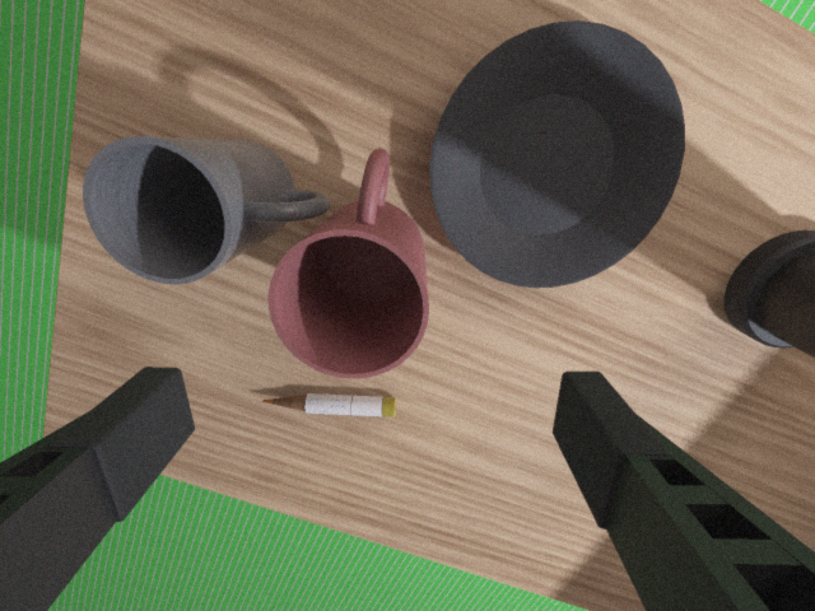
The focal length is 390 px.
From the lens, the mug at 182,209 is about 10.2 in away.
Looking down the gripper's axis, the fingertips are behind the mug at 354,285 by 8.4 in.
Seen from the camera, the surface at 327,68 lies at a depth of 10.1 in.
To be level with the marker, the gripper must still advance 8.0 in.
